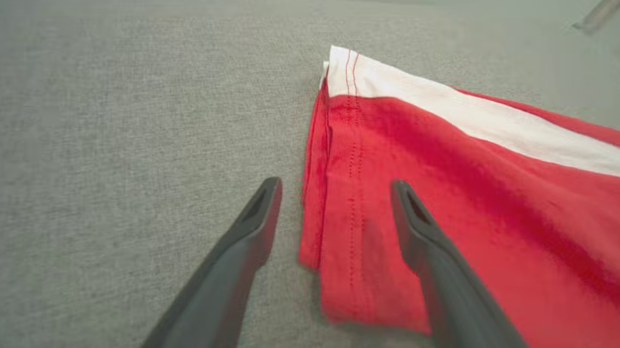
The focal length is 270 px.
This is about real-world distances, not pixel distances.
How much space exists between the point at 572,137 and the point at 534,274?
115mm

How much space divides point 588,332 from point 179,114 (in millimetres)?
231

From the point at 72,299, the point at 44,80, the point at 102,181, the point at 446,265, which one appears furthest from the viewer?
the point at 44,80

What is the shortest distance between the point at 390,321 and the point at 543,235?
9.3cm

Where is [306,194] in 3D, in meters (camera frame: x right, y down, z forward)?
(-0.001, 0.010, 0.137)

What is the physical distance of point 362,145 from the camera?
0.151m

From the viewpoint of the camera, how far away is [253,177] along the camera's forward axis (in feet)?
0.463

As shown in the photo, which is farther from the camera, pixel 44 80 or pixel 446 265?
pixel 44 80

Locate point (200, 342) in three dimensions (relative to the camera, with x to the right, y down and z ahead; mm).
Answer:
(-23, 35, 57)

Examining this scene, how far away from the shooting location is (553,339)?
107 mm

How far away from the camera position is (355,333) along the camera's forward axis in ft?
0.368

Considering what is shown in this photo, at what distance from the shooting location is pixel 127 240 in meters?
0.116

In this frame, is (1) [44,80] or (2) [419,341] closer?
(2) [419,341]

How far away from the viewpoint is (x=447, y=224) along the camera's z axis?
133 millimetres

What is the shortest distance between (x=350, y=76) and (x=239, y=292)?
132 millimetres

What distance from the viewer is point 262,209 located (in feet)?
0.302

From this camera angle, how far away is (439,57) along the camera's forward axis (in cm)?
24.0

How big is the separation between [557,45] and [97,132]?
0.504 meters

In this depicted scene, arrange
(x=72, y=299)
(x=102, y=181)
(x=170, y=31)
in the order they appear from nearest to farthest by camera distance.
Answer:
(x=72, y=299) → (x=102, y=181) → (x=170, y=31)

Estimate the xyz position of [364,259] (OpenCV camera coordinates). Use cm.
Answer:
(2.4, 3.8, 11.8)

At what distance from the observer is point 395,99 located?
0.505 ft

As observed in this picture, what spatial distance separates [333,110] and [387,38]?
0.442 ft

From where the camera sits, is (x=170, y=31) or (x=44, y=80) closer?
(x=44, y=80)
